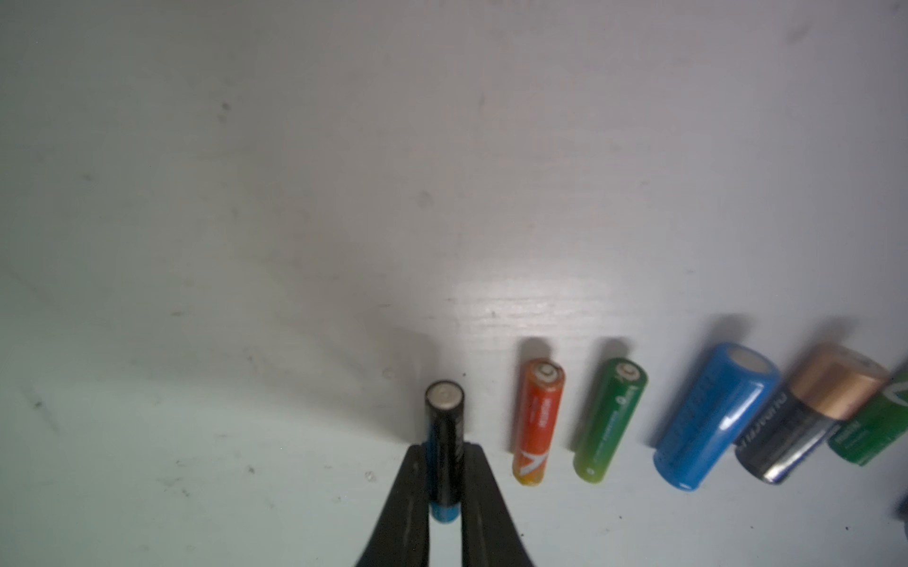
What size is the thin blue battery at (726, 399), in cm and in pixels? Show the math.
Physical size ≈ 4.9 cm
Opposite edges: (676, 486), (755, 351)
Size in pixels = √((755 − 676)² + (486 − 351)²) = 156 px
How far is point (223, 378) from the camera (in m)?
0.08
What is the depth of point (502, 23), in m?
0.05
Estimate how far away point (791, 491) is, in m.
0.14
